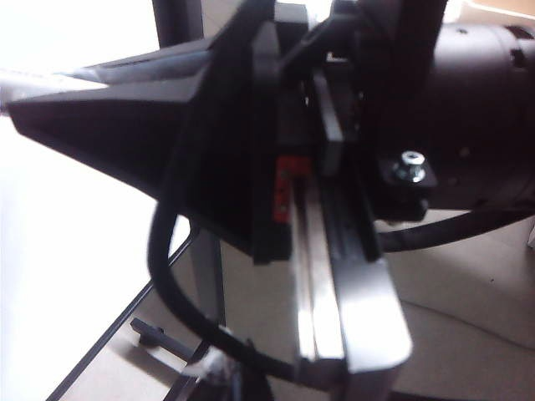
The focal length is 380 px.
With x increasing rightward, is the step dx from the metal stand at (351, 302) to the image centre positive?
no
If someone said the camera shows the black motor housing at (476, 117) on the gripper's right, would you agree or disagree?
agree
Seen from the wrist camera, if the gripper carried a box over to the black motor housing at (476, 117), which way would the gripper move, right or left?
right
